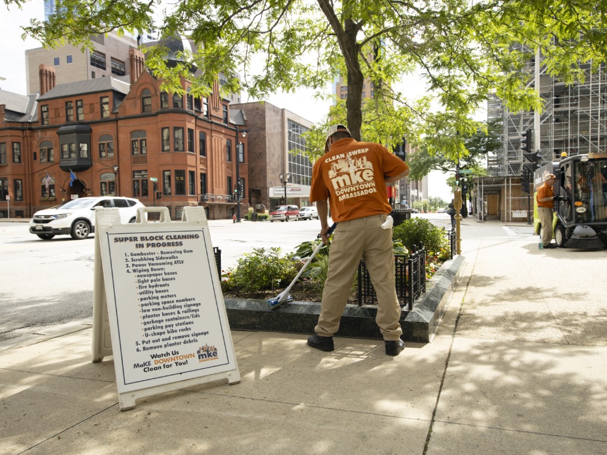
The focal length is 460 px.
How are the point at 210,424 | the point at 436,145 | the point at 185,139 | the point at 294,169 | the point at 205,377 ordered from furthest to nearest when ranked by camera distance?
the point at 294,169, the point at 185,139, the point at 436,145, the point at 205,377, the point at 210,424

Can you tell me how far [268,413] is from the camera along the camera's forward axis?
2864 millimetres

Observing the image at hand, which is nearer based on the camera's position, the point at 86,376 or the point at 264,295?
the point at 86,376

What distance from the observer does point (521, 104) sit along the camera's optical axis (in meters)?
8.89

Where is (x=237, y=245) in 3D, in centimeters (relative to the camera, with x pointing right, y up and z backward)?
(-220, -58, -1518)

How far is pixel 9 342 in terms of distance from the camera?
4.66 meters

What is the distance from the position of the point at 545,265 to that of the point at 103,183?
44.9 m

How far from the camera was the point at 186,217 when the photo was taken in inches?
144

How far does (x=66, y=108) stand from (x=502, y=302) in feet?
167

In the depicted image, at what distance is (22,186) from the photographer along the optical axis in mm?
47592

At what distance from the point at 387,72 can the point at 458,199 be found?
326 centimetres

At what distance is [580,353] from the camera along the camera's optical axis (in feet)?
12.5

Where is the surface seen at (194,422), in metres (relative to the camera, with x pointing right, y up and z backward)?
(-0.66, -1.18, -2.78)

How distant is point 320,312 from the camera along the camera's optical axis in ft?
14.9

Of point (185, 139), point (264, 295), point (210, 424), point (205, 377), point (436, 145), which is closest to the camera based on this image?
point (210, 424)

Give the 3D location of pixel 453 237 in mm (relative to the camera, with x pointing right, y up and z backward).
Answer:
(2890, -184, -8807)

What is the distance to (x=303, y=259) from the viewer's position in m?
6.47

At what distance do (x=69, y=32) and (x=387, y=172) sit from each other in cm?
585

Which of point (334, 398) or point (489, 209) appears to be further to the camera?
point (489, 209)

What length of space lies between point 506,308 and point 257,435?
4.08m

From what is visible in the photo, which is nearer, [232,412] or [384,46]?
[232,412]

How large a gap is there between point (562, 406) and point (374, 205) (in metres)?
1.94

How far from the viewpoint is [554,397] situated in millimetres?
2969
